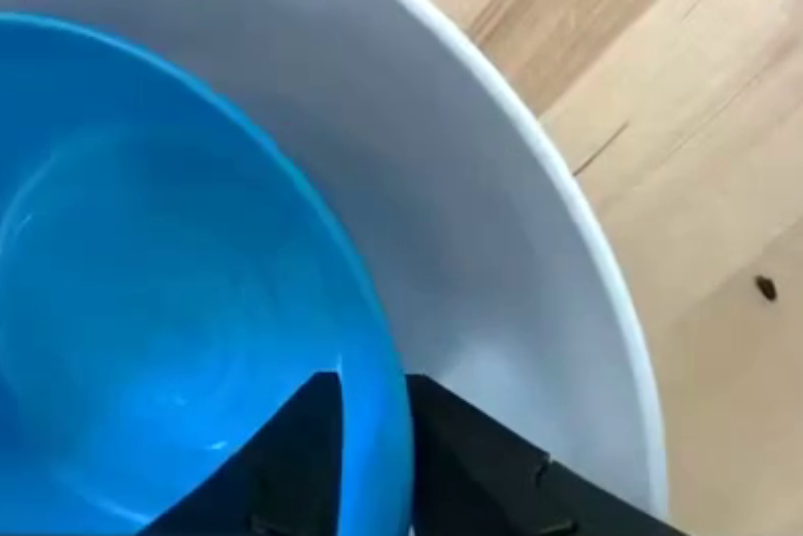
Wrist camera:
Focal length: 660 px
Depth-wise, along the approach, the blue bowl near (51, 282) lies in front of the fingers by four centimetres.
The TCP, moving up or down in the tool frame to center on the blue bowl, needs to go one centimetre up.
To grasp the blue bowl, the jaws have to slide left.
